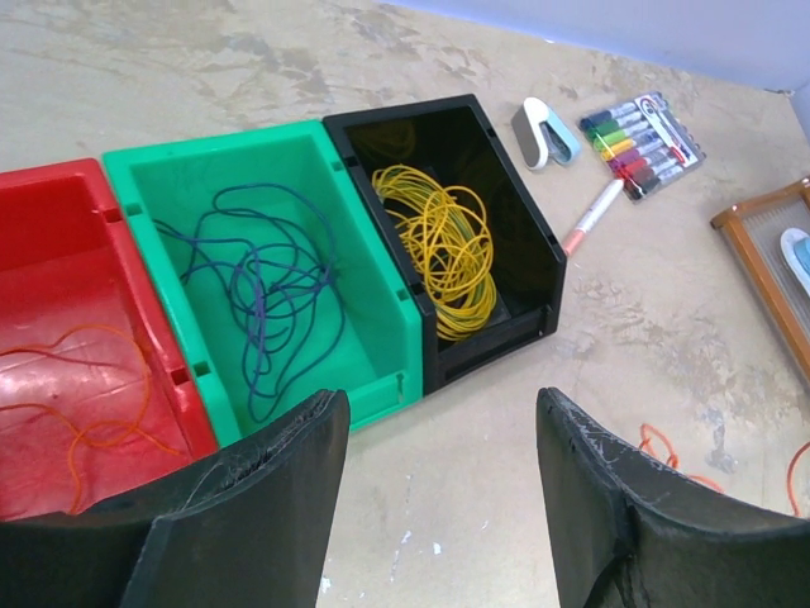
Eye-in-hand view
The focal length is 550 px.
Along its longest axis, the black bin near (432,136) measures eighteen centimetres.
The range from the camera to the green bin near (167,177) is thirty centimetres.
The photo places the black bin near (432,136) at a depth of forty centimetres.
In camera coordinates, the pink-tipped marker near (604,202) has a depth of fifty-two centimetres.
